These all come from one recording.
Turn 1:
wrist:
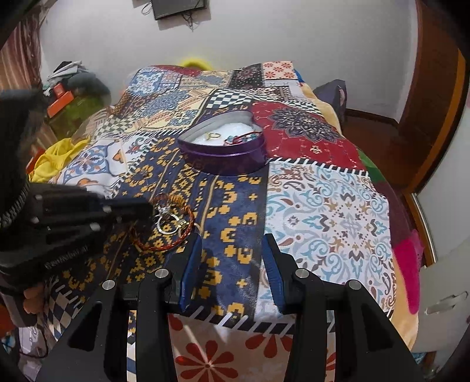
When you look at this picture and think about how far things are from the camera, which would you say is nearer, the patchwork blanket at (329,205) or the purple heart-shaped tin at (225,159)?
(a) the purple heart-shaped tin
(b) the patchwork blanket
(b)
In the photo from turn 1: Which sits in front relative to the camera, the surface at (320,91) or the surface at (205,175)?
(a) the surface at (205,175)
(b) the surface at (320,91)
(a)
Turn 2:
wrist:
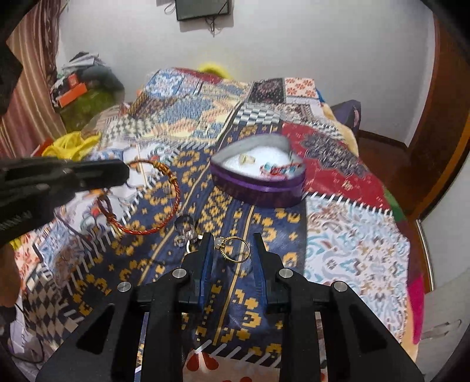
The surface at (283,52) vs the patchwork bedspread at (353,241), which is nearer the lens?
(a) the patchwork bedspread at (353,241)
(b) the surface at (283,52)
(a)
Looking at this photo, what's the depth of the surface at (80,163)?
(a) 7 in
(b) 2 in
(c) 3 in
(c)
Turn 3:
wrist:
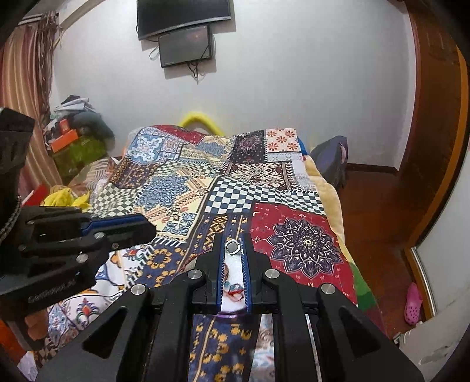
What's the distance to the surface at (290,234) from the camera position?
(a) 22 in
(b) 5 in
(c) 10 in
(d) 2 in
(c)
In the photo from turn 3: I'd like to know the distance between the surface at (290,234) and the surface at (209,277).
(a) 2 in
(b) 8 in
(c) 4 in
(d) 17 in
(b)
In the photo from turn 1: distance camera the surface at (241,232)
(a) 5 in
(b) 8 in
(a)
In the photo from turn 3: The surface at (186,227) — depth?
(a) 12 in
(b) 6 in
(a)
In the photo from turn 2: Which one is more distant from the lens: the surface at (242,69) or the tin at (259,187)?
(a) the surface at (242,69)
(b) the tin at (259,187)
(a)
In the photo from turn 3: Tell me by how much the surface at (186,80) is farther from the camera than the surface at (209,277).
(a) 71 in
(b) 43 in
(b)
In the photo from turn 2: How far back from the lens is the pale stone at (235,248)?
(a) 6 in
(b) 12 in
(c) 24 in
(a)
